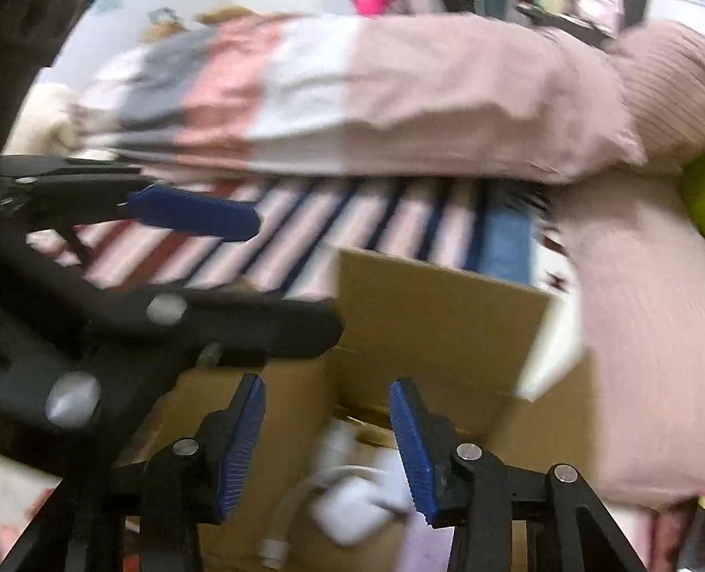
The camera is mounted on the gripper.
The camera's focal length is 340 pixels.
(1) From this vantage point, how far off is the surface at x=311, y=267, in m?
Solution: 0.418
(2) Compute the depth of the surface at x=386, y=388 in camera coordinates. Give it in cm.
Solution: 23.8
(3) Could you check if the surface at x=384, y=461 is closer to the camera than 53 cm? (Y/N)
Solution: Y
